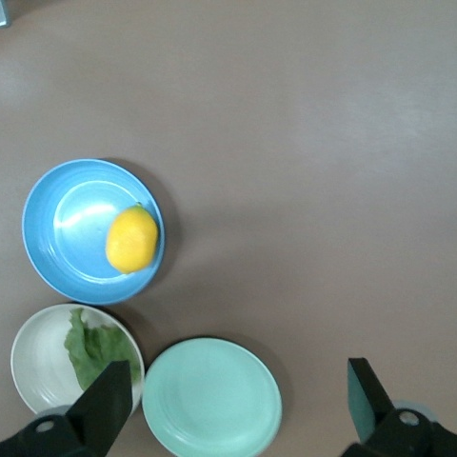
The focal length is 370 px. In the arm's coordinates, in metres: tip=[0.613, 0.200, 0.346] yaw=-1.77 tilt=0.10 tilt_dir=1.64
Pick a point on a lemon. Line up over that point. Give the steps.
Lemon: at (133, 239)
Going straight down, the gripper lands at: (278, 238)
Error right in the image ≈ -0.174 m
Error up in the image ≈ 0.009 m
Image right, in the arm's axes = (cos(yaw), sin(yaw)) = (cos(-1.77), sin(-1.77)) = (-0.198, -0.980)
Image up, in the arm's axes = (-sin(yaw), cos(yaw)) = (0.980, -0.198)
Move = error right × image right + error up × image up = -0.174 × (-0.198, -0.980) + 0.009 × (0.980, -0.198) = (0.043, 0.169) m
Target = tip + move = (0.613, 0.200) + (0.043, 0.169) = (0.656, 0.369) m
Length of the move = √(0.043² + 0.169²) = 0.174 m
Lined up before moving (within 0.02 m)? 0.174 ≥ 0.02, so no
